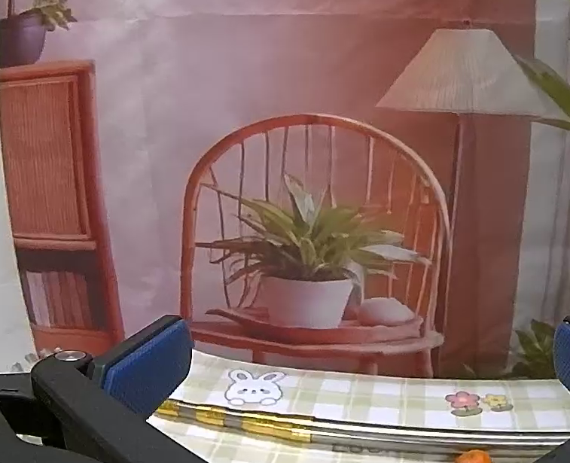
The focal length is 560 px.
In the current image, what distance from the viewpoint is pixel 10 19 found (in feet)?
2.64

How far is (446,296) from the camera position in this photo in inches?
33.65

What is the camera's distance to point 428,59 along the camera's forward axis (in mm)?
743

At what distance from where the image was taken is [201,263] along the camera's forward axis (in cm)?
88.9

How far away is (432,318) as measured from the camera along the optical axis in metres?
0.87

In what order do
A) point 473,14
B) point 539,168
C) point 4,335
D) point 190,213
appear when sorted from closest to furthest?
point 473,14 < point 539,168 < point 190,213 < point 4,335

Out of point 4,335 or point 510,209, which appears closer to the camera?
point 510,209

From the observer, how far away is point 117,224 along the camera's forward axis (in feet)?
2.90

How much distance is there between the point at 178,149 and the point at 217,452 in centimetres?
44.9

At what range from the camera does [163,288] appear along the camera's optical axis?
91.3 cm

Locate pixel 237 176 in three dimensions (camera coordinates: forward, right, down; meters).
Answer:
(0.835, -0.071, -0.081)

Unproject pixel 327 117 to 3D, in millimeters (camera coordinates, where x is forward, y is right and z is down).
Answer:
(790, 59, -162)

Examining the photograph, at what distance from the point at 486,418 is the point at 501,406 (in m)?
0.03

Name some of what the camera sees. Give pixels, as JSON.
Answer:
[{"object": "orange fruit", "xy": [475, 460]}]

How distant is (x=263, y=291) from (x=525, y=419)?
446 mm

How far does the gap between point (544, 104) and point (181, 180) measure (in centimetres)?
55.1

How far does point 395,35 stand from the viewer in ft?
2.43

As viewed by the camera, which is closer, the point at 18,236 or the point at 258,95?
the point at 258,95
